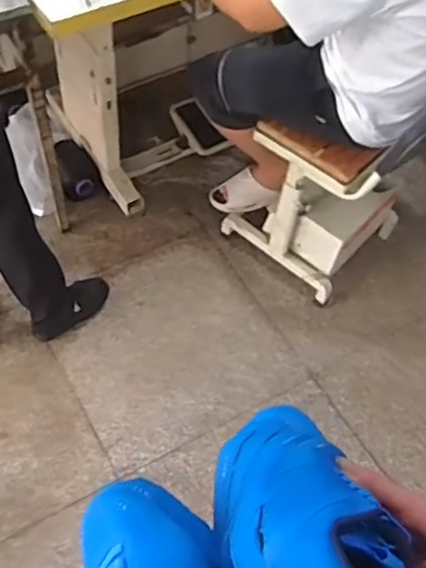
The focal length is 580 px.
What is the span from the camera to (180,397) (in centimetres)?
156.3

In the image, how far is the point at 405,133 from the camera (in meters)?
1.337

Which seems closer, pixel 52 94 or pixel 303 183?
pixel 303 183

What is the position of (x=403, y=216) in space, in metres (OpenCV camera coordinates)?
(0.626, -0.219, 1.989)

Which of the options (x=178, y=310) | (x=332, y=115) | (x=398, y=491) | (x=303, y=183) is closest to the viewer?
(x=398, y=491)

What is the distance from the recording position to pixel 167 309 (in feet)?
5.735

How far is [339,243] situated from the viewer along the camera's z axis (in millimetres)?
1620

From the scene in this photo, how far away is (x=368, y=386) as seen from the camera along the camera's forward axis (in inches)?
64.68

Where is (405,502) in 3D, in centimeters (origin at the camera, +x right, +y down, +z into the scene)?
(14.9, 17.0, 44.9)

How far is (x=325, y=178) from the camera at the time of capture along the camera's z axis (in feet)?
4.822

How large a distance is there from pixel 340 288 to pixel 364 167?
459 mm

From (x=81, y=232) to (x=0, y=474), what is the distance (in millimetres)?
784

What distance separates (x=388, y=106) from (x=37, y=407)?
3.698 feet

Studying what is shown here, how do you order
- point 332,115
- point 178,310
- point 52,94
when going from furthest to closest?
point 52,94 → point 178,310 → point 332,115

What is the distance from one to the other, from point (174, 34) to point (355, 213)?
2.985 feet

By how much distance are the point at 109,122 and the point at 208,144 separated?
0.432 metres

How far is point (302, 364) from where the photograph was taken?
1656mm

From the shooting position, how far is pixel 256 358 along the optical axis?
1.666 metres

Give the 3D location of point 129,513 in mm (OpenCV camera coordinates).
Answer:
(-67, 183, 451)

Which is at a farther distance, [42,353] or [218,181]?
[218,181]

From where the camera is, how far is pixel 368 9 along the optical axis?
111.6 cm

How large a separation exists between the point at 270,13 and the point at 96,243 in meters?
0.919
